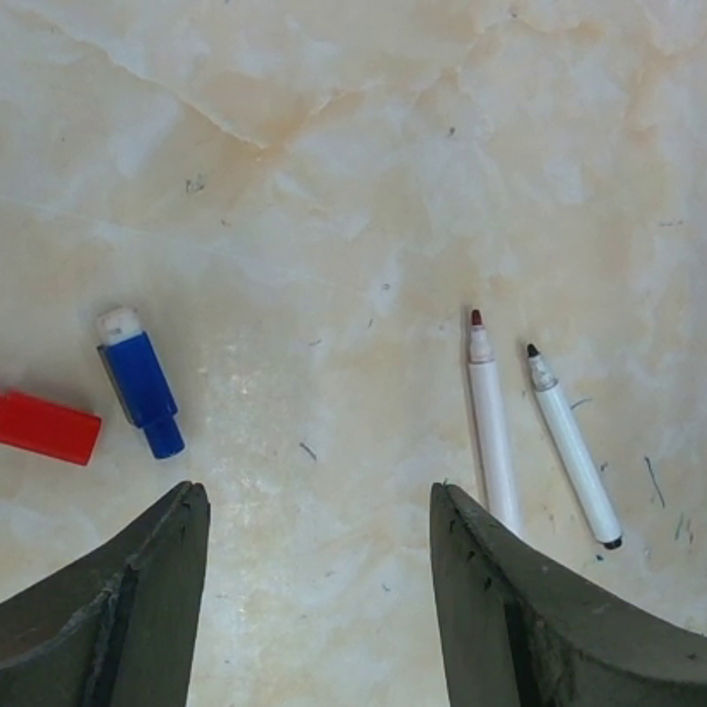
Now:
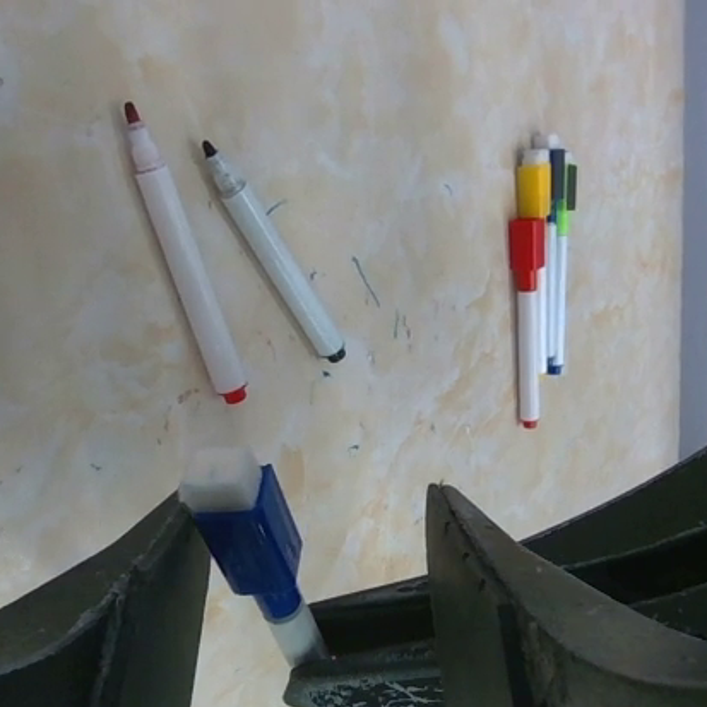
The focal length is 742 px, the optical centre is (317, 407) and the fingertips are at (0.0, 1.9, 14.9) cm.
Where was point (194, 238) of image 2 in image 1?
[503, 419]
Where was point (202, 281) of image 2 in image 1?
[501, 452]
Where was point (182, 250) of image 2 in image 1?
[491, 427]
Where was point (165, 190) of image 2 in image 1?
[489, 379]
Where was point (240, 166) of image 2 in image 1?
[556, 367]
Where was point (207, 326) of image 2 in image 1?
[498, 489]
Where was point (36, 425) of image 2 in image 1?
[351, 542]
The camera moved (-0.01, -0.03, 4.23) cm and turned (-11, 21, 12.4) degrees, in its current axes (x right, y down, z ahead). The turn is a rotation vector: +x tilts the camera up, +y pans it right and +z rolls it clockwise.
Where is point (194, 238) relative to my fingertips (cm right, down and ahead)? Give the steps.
Match in image 1: (503, 419)
Lens distortion: small
Corrected for the turn = (503, 419) rotated by (11, -21, -12.4) degrees = (212, 265)
Disparity in y = 265 - 238 = 27 px
Pixels from centre = 265 - 407 = -142 px
Depth = (focal length * move down - pixels from centre * move ahead) / disparity = (742 * (-0.03) - (-142) * 4.23) / 27 = (-22.26 - (-600.66)) / 27 = 578.4 / 27 = 21.4 cm
Right of the camera = (x - centre x) * depth / focal length = (194 - 317) * 21.4 / 742 = -3.5 cm
Down from the camera = (y - centre y) * depth / focal length = (238 - 407) * 21.4 / 742 = -4.9 cm
From the fingertips = (right, down, depth) - fingertips = (-3.5, -4.9, 21.4) - (0.0, 1.9, 14.9) = (-3.5, -6.8, 6.5) cm
Between the fingers? no
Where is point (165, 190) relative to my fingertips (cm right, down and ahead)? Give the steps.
Match in image 1: (489, 379)
Lens distortion: small
Corrected for the turn = (489, 379) rotated by (11, -21, -12.4) degrees = (190, 227)
Disparity in y = 227 - 190 = 37 px
Pixels from centre = 227 - 407 = -180 px
Depth = (focal length * move down - pixels from centre * move ahead) / disparity = (742 * (-0.03) - (-180) * 4.23) / 37 = (-22.26 - (-761.4)) / 37 = 739.14 / 37 = 20.0 cm
Right of the camera = (x - centre x) * depth / focal length = (165 - 317) * 20.0 / 742 = -4.1 cm
Down from the camera = (y - centre y) * depth / focal length = (190 - 407) * 20.0 / 742 = -5.8 cm
From the fingertips = (right, down, depth) - fingertips = (-4.1, -5.8, 20.0) - (0.0, 1.9, 14.9) = (-4.1, -7.7, 5.1) cm
Between the fingers? no
